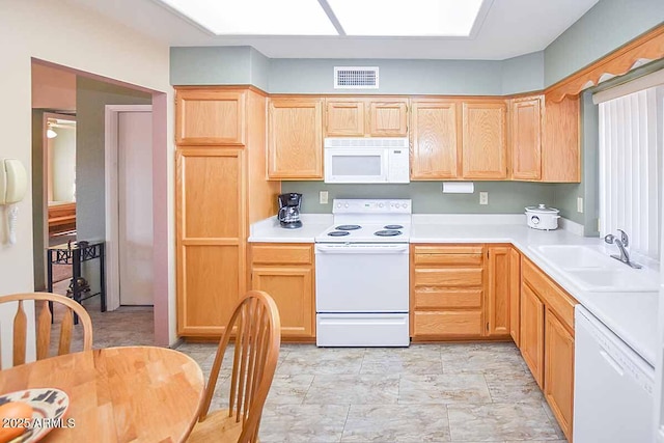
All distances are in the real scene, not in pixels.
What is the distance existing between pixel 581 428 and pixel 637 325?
569mm

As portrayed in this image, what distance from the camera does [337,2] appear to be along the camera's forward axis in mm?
2471

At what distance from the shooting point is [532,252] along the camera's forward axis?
2.79 m

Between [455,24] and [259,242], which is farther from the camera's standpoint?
[259,242]

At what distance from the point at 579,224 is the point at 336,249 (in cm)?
184

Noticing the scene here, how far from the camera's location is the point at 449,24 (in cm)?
289

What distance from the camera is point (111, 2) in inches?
97.5

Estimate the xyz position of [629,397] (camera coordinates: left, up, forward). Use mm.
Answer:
(-936, -556, 1422)

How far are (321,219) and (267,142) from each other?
2.82ft

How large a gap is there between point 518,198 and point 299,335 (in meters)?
2.26

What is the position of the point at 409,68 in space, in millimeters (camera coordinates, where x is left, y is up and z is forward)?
(-631, 1245, 3684)

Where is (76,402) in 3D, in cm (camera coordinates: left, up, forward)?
(70, -50, 124)

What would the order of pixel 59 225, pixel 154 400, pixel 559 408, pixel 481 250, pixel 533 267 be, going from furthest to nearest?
pixel 59 225, pixel 481 250, pixel 533 267, pixel 559 408, pixel 154 400

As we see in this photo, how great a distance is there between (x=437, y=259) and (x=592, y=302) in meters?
1.66

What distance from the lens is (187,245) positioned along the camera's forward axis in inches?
135

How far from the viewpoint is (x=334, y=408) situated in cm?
257

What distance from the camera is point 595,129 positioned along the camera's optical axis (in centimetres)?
323

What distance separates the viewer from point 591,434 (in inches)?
67.2

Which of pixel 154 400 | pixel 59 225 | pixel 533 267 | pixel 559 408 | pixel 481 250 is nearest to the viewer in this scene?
pixel 154 400

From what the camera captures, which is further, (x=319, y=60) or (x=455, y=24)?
(x=319, y=60)

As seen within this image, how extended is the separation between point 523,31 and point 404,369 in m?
2.38

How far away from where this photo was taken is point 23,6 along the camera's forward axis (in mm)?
2111

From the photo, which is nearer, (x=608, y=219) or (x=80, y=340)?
(x=608, y=219)
